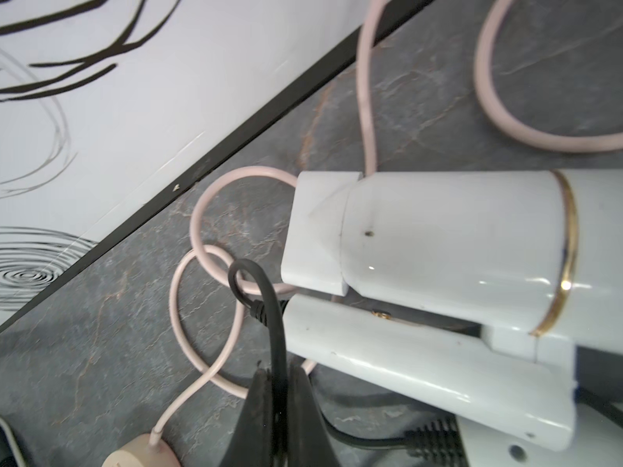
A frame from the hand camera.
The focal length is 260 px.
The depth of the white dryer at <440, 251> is 4.4 in.
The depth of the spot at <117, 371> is 11.2 in.
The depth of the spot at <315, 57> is 9.3 in.
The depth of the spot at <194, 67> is 7.9 in.
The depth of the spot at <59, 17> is 5.6 in.
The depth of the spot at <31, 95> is 6.7 in.
